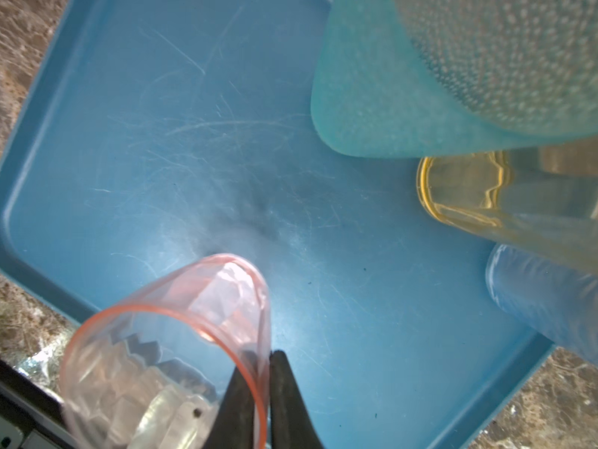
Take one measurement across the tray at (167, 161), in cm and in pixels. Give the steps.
Real size ≈ 35.7 cm
Opposite edges: (37, 78), (512, 318)
Size in pixels = sqrt((512 - 37)^2 + (318 - 78)^2) = 532 px
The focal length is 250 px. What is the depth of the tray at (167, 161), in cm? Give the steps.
Distance = focal length * real size / size in pixels = 250 * 35.7 / 532 = 16.8 cm
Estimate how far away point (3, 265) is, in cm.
17.9
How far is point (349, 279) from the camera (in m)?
0.18
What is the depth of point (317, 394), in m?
0.20
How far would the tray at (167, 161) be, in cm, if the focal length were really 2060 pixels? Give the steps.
Distance = focal length * real size / size in pixels = 2060 * 35.7 / 532 = 138.2 cm
